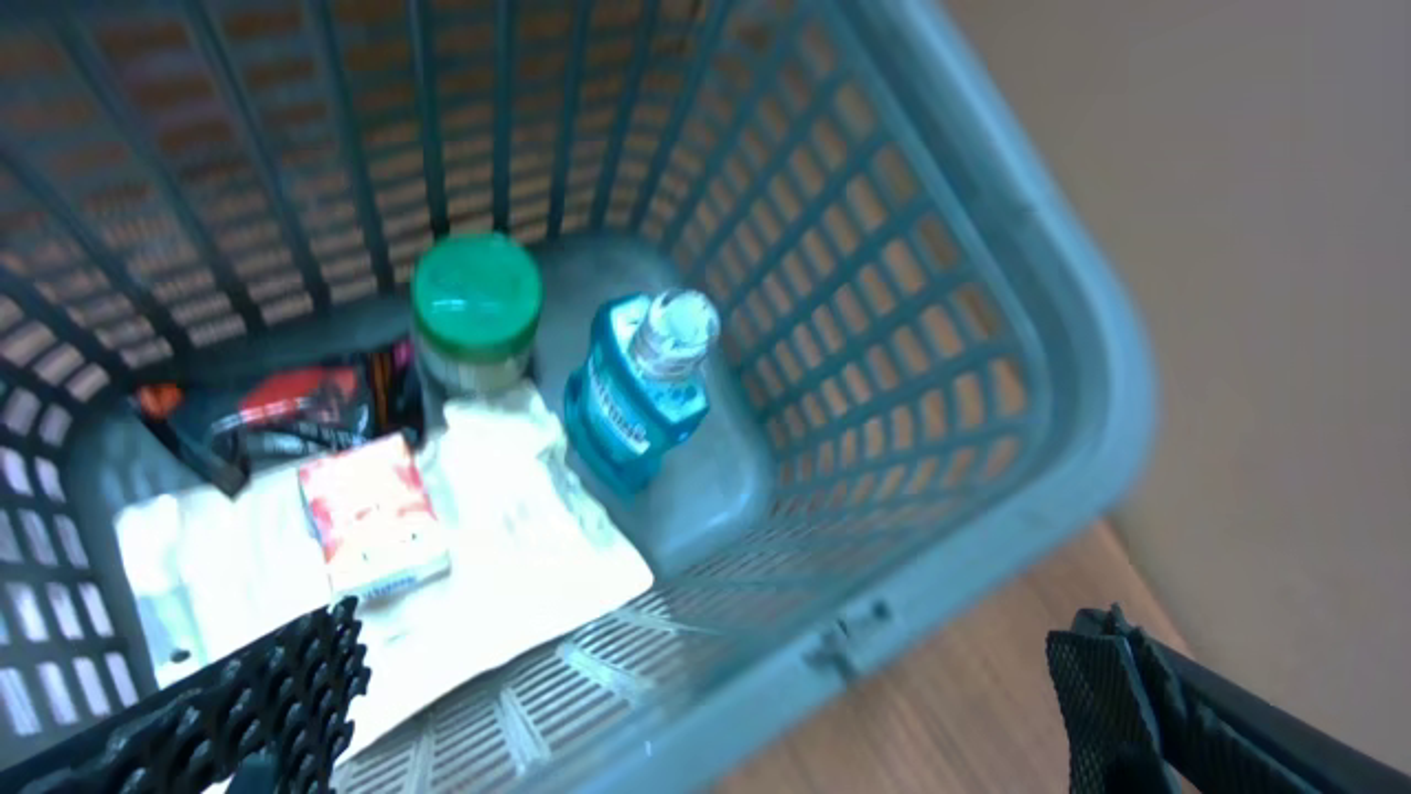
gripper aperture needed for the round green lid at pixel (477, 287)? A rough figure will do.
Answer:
About 6 cm across.
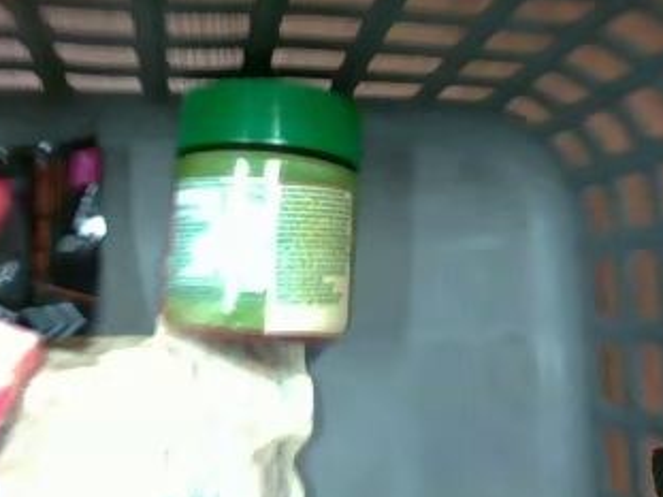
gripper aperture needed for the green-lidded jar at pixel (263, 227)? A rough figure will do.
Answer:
About 6 cm across.
